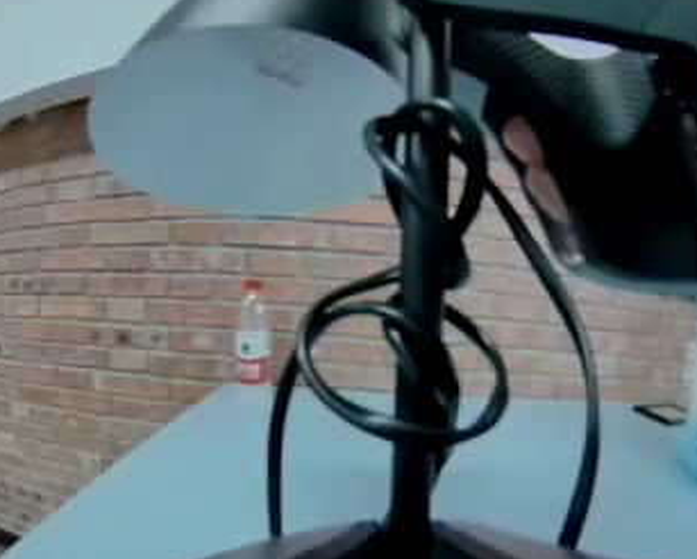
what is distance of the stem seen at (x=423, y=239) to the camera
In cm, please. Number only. 8.7
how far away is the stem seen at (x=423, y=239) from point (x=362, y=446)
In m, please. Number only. 0.440
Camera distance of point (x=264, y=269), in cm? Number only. 74.8
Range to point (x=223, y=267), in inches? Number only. 29.7
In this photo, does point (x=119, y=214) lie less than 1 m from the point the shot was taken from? yes
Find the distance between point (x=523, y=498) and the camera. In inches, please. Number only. 12.2
